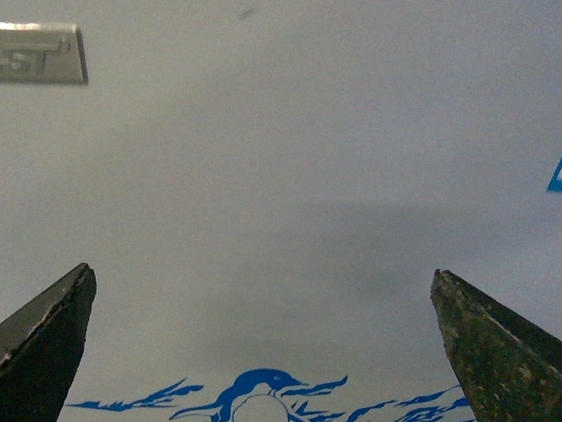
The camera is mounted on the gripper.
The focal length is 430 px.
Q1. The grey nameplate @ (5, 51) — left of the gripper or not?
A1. yes

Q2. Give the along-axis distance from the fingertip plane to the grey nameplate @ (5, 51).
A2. The grey nameplate @ (5, 51) is 11.7 centimeters ahead.

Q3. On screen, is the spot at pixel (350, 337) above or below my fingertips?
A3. The spot at pixel (350, 337) appears below the fingertips in the frame.

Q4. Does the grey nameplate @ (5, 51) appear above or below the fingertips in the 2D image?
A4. In the 2D image, the grey nameplate @ (5, 51) is above the fingertips.

